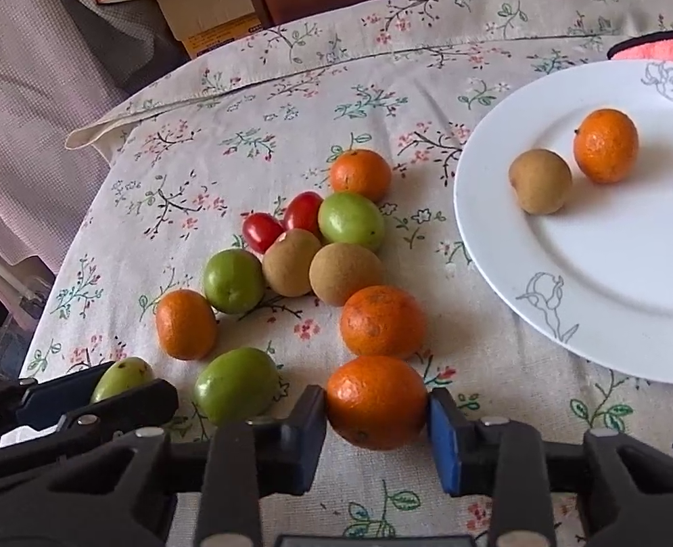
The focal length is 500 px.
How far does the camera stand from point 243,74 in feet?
1.28

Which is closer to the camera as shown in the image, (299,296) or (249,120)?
(299,296)

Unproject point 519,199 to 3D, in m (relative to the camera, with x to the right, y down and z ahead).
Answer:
(0.080, -0.033, 0.208)

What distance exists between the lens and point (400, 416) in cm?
13.2

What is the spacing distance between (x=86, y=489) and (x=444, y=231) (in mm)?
189

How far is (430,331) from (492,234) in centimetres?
4.9

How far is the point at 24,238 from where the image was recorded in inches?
22.53

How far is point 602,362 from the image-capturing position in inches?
5.96

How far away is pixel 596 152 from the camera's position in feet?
0.64

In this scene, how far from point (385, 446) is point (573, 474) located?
0.204 feet

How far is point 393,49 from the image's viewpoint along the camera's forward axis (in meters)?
0.36

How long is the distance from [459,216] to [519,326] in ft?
0.18

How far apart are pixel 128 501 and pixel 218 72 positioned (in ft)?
1.30

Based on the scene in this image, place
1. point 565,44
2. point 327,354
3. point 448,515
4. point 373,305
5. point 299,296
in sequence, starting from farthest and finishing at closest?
point 565,44 → point 299,296 → point 327,354 → point 373,305 → point 448,515

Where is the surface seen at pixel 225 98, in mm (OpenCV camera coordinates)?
(-94, -145, 395)

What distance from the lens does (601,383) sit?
159mm

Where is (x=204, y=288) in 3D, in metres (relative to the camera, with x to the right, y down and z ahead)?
(-0.060, 0.006, 0.223)

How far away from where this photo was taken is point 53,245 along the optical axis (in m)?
0.59

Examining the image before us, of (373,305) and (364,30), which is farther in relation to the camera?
(364,30)

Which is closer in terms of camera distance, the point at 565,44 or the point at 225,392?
the point at 225,392

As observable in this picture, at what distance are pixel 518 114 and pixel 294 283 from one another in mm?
148

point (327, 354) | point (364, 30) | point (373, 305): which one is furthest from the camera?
point (364, 30)

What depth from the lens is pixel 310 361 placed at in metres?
0.21
